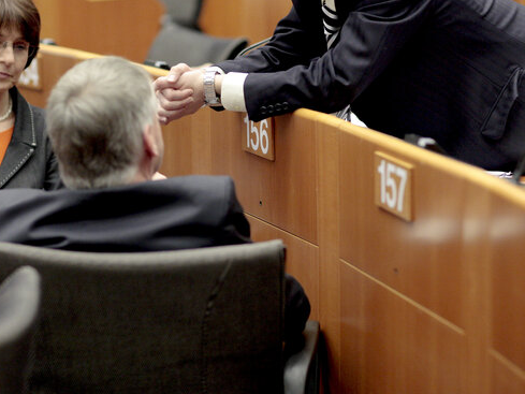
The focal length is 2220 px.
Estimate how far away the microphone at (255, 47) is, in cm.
436.8
